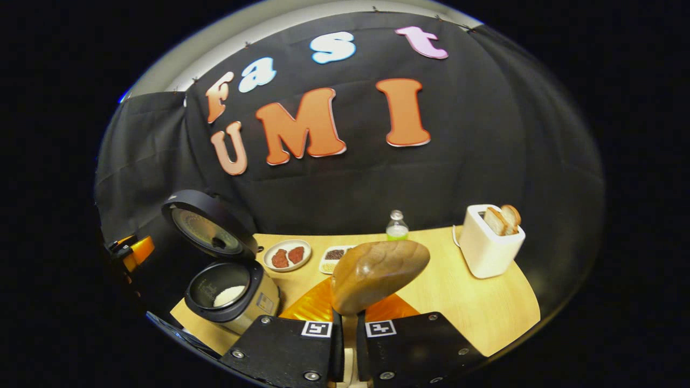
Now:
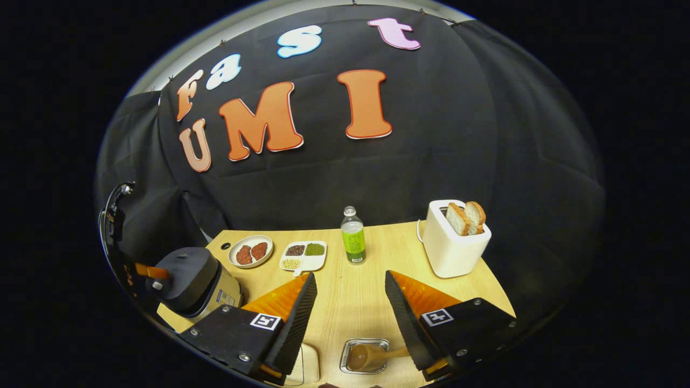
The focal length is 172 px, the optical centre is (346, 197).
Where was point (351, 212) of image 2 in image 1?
[398, 216]
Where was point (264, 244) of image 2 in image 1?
[301, 249]
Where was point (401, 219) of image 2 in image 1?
[438, 224]
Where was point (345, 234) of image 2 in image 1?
[391, 238]
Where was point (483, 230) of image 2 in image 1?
[518, 231]
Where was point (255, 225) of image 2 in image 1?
[289, 229]
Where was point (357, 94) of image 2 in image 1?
[396, 102]
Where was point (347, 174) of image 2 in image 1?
[388, 180]
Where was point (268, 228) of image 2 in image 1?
[304, 232]
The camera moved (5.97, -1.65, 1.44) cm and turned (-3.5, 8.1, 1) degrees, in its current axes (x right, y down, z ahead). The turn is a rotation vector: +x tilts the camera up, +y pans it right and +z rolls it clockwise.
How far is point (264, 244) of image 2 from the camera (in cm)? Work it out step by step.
In image 1: (301, 249)
Lens distortion: too large to triangulate
Depth by eye: about 59.2 cm
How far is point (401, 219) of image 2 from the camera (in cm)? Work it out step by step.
In image 1: (438, 224)
Lens distortion: too large to triangulate
Depth by eye: about 67.5 cm
